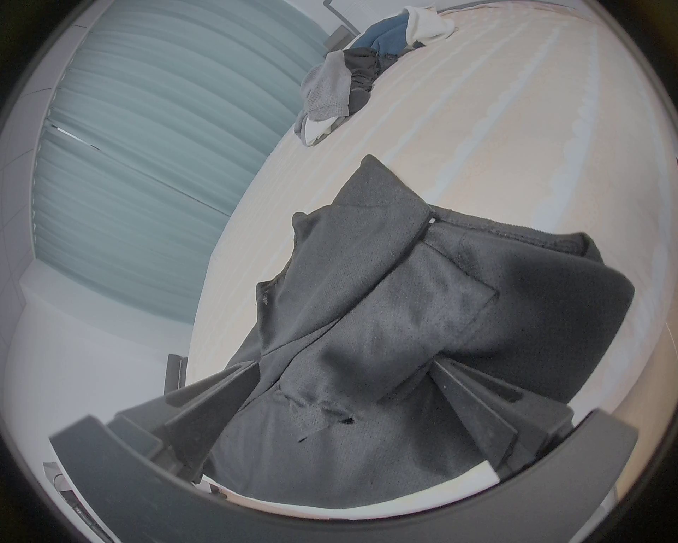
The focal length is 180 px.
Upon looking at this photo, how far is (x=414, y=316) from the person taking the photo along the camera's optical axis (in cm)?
9.0

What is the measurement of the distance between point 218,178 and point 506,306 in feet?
5.95

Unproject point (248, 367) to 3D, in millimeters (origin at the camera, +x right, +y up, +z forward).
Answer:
(-44, -47, 79)

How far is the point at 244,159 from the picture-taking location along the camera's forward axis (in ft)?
4.14

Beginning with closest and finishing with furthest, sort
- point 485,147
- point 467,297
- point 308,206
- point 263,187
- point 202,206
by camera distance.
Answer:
point 467,297 → point 485,147 → point 308,206 → point 263,187 → point 202,206

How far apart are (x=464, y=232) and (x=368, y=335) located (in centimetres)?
8.0

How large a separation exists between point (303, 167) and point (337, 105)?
0.463ft

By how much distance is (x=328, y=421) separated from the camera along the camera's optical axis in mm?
100

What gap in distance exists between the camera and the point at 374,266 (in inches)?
4.45

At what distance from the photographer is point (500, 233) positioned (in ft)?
0.25

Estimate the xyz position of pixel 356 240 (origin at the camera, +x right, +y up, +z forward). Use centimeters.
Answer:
(1.3, 2.3, 13.4)

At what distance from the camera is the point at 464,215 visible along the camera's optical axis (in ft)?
0.32

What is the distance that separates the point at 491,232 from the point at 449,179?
0.06 meters

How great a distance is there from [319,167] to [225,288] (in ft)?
1.42

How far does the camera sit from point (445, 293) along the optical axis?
84mm

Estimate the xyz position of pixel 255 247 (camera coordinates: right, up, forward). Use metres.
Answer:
(-0.184, 0.054, 0.385)

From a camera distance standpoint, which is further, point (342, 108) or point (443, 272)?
point (342, 108)

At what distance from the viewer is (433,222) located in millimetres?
111

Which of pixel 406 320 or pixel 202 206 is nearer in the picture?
pixel 406 320

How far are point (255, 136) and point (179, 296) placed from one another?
200.1 cm

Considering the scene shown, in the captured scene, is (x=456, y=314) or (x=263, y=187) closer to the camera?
(x=456, y=314)

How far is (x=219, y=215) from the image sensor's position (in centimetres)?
147.5

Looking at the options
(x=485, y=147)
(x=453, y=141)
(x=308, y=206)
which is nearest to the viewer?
(x=485, y=147)
